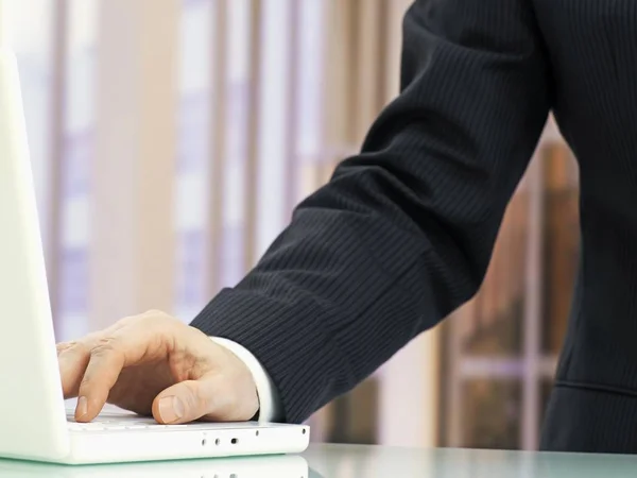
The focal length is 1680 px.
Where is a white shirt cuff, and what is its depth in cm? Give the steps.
Position in the image: (259, 378)
Edges: (227, 339), (279, 419)
Span in the image = √((279 - 227)² + (419 - 339)²) = 95 px
True span ≈ 8.3 cm
Distance = focal length · true span / span in the image = 1680 · 8.3 / 95 = 146.8 cm
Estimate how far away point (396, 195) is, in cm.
172.1
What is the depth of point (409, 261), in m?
1.686
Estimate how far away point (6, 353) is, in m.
1.174
